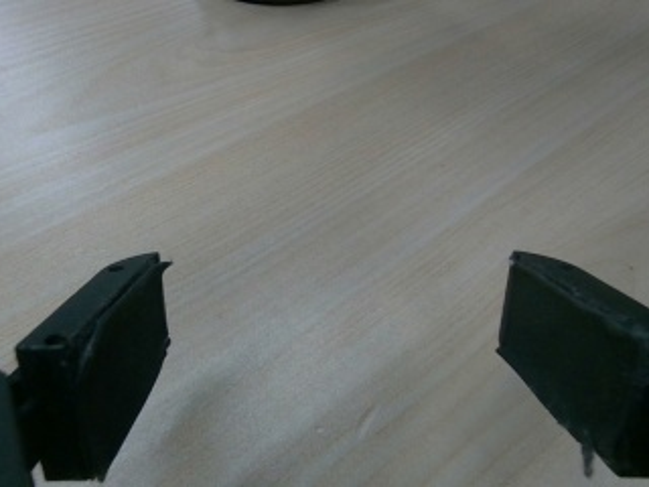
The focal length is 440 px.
Operator: Is the surface at [591, 390] more remote from the camera than the surface at [455, 368]? Write 1 for yes and 0 for no.
Robot: 0
Operator: Is the surface at [102, 205] more remote from the camera than the surface at [615, 201]? Write 1 for yes and 0 for no.
Robot: 0
Operator: Is the surface at [522, 240] more remote from the camera than the surface at [226, 447]? Write 1 for yes and 0 for no.
Robot: 1
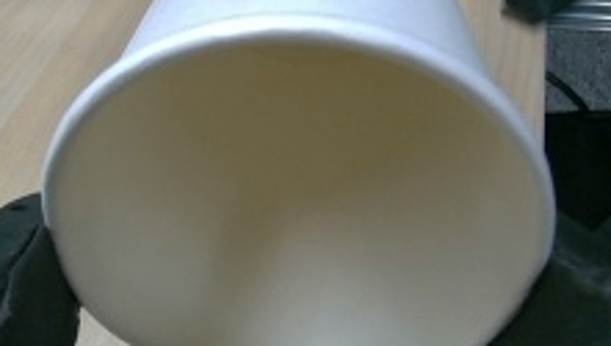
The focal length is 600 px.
Operator: Is the surface at [523, 98] more remote from the camera than the surface at [222, 81]? Write 1 for yes and 0 for no.
Robot: 1
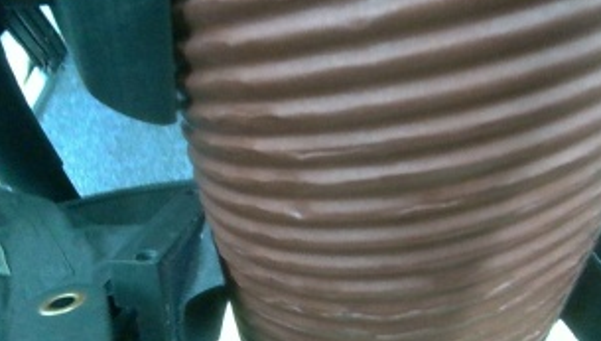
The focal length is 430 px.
Operator: Is the surface at [324, 68] more remote from the camera than the surface at [42, 235]? Write 1 for yes and 0 for no.
Robot: 0
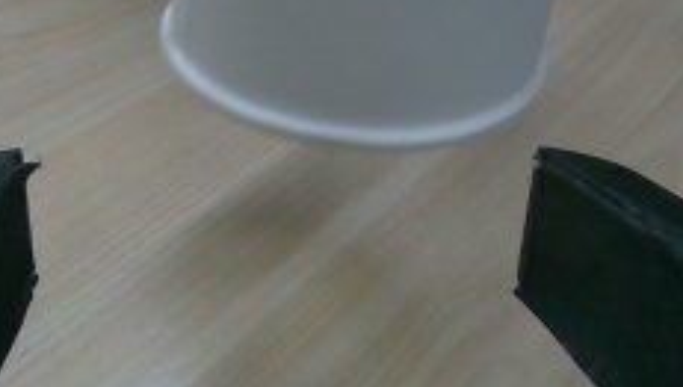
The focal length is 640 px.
Operator: Is the surface at [226, 326] more remote from the camera than the surface at [592, 308]? Write 1 for yes and 0 for no.
Robot: 1
